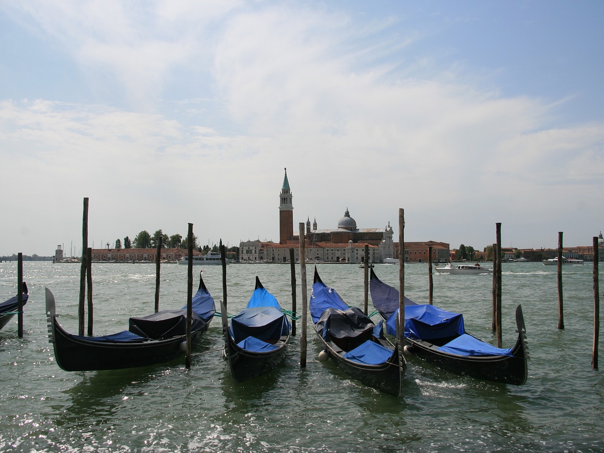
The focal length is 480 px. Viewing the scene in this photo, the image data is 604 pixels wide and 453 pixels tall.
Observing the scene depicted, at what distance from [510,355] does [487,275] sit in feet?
123

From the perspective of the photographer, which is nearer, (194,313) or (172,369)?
(172,369)

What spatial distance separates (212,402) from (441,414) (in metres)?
2.74

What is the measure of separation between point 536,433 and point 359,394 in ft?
6.71

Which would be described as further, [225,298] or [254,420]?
[225,298]

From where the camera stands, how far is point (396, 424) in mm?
5175

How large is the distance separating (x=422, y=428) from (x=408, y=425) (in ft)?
0.48

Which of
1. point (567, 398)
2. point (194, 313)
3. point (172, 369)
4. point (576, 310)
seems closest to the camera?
point (567, 398)

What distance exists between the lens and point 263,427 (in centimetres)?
514

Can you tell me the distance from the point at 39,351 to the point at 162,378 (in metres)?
3.10

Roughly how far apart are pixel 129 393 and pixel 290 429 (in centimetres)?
241

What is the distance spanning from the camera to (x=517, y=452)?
4.52m

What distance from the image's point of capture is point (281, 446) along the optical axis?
15.3 feet

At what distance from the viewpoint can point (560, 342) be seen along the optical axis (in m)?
9.28

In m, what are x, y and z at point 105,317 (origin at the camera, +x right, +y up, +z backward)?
(-5.40, -2.52, -13.15)

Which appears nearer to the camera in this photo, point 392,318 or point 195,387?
point 195,387

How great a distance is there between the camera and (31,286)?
25740 millimetres

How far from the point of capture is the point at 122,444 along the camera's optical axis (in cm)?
472

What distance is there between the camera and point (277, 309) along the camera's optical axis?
369 inches

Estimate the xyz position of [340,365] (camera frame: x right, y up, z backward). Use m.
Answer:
(0.58, -2.06, -7.09)

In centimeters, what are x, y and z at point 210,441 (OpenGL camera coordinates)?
(-92, -216, -480)

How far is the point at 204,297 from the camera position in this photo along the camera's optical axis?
1179cm

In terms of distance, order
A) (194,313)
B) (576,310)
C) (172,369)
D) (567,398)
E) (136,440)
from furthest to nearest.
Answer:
1. (576,310)
2. (194,313)
3. (172,369)
4. (567,398)
5. (136,440)
